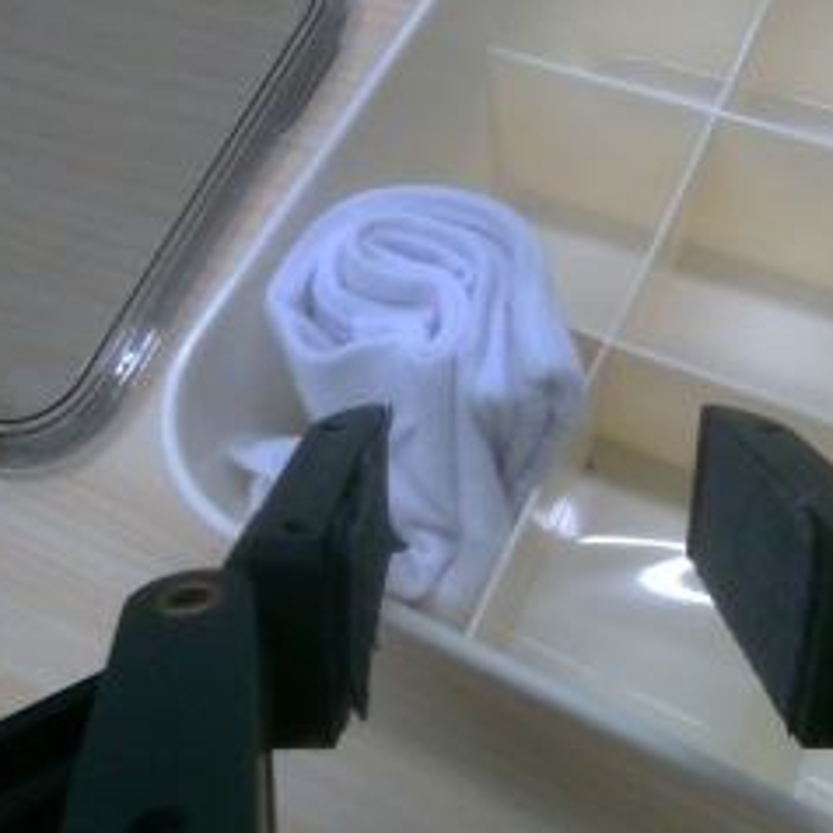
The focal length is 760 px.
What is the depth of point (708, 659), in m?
0.173
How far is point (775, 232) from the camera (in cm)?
19.5
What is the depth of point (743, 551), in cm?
8.7
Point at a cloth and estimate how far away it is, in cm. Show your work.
Position in the image: (432, 323)
Edges: (361, 194), (512, 522)
Size in pixels = √((512 - 361)² + (522 - 194)²) = 361 px
Physical size ≈ 6.7 cm
Depth = focal length · physical size / size in pixels = 760 · 6.7 / 361 = 14.1 cm
